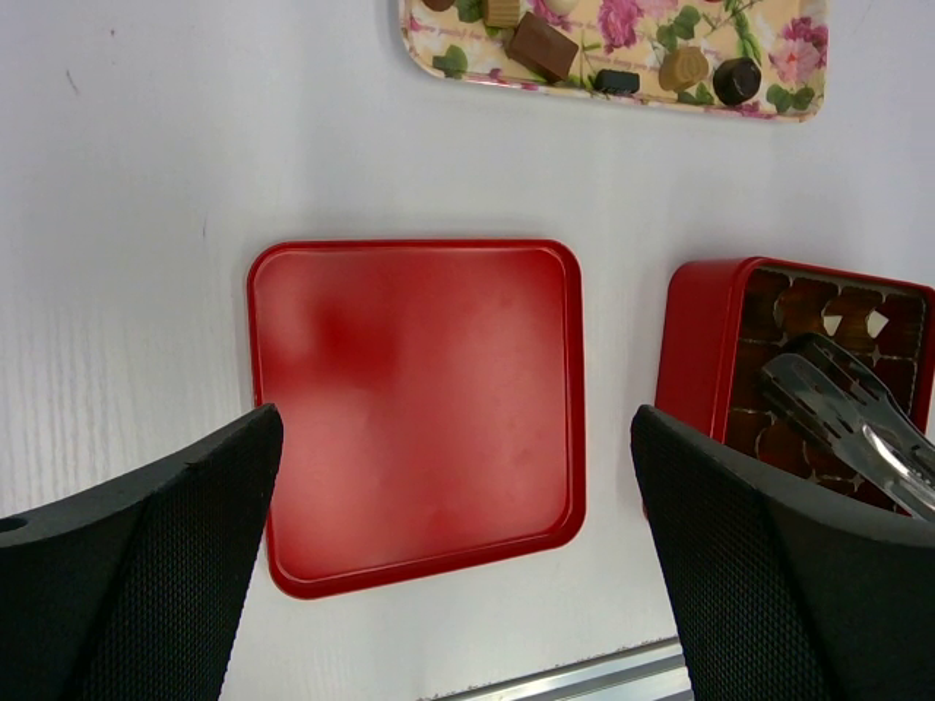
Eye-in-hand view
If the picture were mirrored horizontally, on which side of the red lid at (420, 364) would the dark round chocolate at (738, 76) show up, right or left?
Left
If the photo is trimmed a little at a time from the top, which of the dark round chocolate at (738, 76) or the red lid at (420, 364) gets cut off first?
The dark round chocolate
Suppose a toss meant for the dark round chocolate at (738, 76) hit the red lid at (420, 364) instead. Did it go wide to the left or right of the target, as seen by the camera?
Left
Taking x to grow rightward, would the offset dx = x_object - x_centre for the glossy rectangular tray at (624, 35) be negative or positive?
Positive
